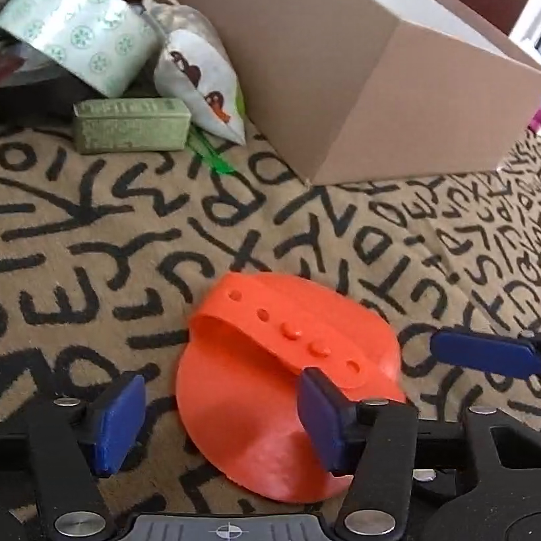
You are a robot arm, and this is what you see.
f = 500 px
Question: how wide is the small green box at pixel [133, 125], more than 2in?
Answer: no

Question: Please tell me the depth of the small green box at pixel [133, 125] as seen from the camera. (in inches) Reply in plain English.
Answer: From the viewpoint of this photo, the small green box at pixel [133, 125] is 9.8in away.

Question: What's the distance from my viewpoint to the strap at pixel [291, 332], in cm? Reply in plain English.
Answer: Relative to the camera, the strap at pixel [291, 332] sits at a depth of 18.8cm.

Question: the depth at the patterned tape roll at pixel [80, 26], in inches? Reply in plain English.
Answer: The patterned tape roll at pixel [80, 26] has a depth from the camera of 8.7in.

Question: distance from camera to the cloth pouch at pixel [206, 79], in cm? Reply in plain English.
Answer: The camera sees the cloth pouch at pixel [206, 79] at a depth of 26.7cm.

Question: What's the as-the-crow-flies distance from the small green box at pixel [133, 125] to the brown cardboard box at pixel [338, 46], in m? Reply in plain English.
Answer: From the small green box at pixel [133, 125] to the brown cardboard box at pixel [338, 46] it is 0.119m.

